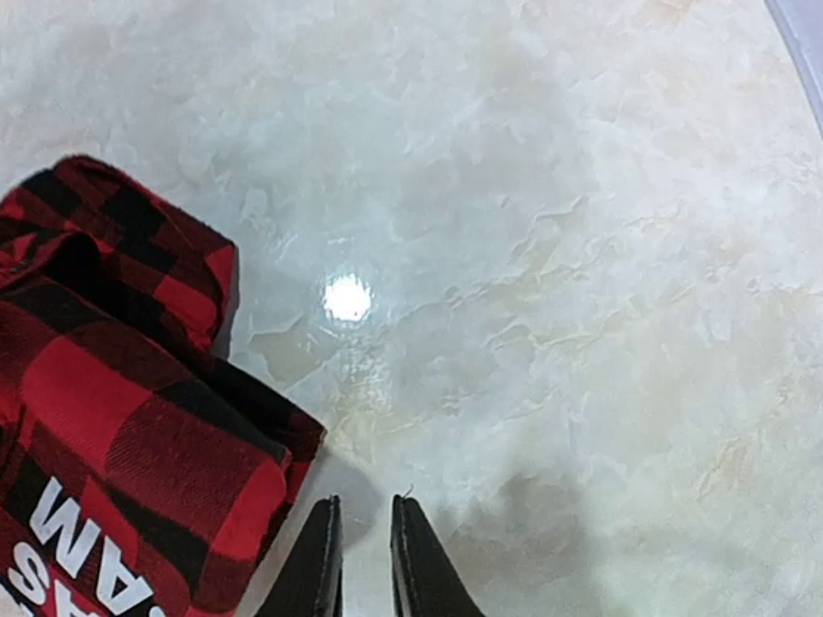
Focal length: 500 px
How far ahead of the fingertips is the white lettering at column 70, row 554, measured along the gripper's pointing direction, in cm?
4.2
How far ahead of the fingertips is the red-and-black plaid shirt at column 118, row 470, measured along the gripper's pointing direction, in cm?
2.6
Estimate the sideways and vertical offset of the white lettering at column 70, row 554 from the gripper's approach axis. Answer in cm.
left 13.3, down 10.8
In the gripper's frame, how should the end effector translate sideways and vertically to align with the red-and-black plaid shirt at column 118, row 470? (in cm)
left 7.0, down 2.0
